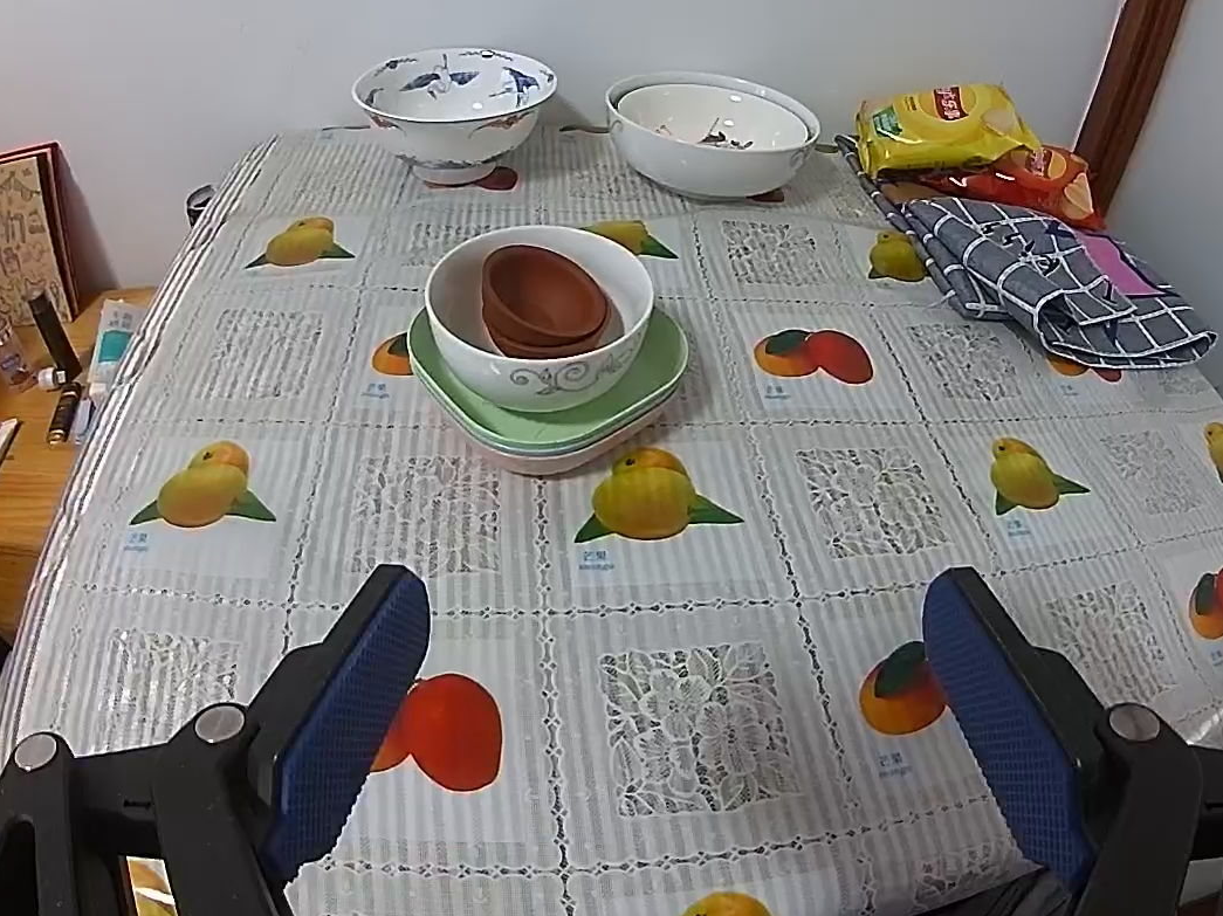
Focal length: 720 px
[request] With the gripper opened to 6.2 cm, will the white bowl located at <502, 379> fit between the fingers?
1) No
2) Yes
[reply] 1
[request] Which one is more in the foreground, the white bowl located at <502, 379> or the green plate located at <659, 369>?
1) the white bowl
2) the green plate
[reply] 1
